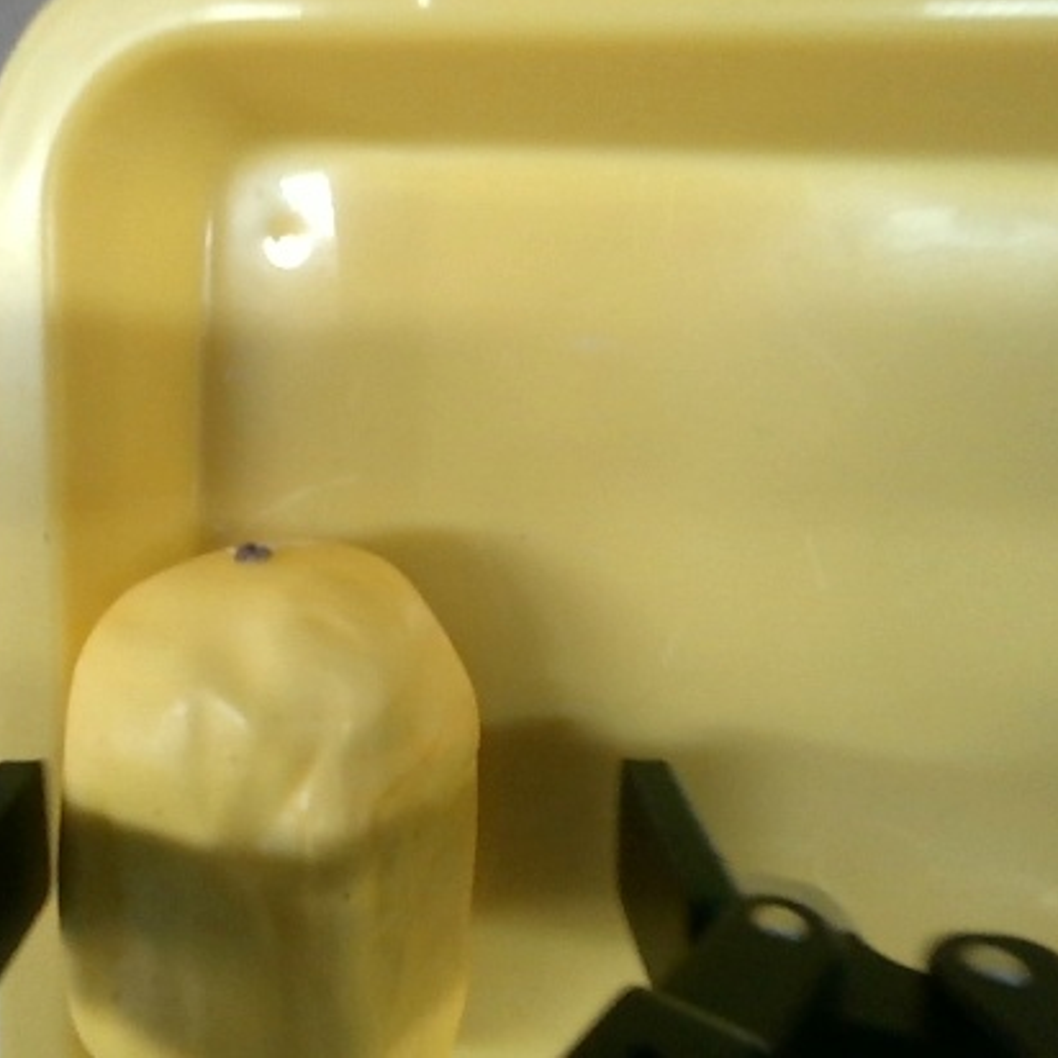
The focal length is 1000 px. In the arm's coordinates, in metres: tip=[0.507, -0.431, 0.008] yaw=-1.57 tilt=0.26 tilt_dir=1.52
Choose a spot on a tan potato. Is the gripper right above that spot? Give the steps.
Tan potato: pixel (265, 776)
Spot straight below the gripper: (335, 828)
Gap right in the image ≈ 0.003 m
Gap up in the image ≈ 0.023 m
Image right, in the arm's axes = (cos(yaw), sin(yaw)) = (cos(-1.57), sin(-1.57)) = (0.001, -1.000)
Image up, in the arm's axes = (-sin(yaw), cos(yaw)) = (1.000, 0.001)
Move = gap right * image right + gap up * image up = 0.003 * (0.001, -1.000) + 0.023 * (1.000, 0.001) = (0.023, -0.003) m
Target = tip + move = (0.507, -0.431) + (0.023, -0.003) = (0.530, -0.434) m
Distance to move = sqrt(0.023^2 + (-0.003)^2) = 0.023 m
Lined up (within 0.02 m)? 0.023 >= 0.02, so no
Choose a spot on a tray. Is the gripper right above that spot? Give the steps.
Tray: pixel (725, 337)
Spot straight below the gripper: (335, 828)
Gap right in the image ≈ 0.061 m
Gap up in the image ≈ 0.079 m
Image right, in the arm's axes = (cos(yaw), sin(yaw)) = (cos(-1.57), sin(-1.57)) = (0.001, -1.000)
Image up, in the arm's axes = (-sin(yaw), cos(yaw)) = (1.000, 0.001)
Move = gap right * image right + gap up * image up = 0.061 * (0.001, -1.000) + 0.079 * (1.000, 0.001) = (0.079, -0.061) m
Target = tip + move = (0.507, -0.431) + (0.079, -0.061) = (0.586, -0.492) m
Distance to move = sqrt(0.079^2 + (-0.061)^2) = 0.100 m
Lined up (within 0.02 m)? 0.100 >= 0.02, so no
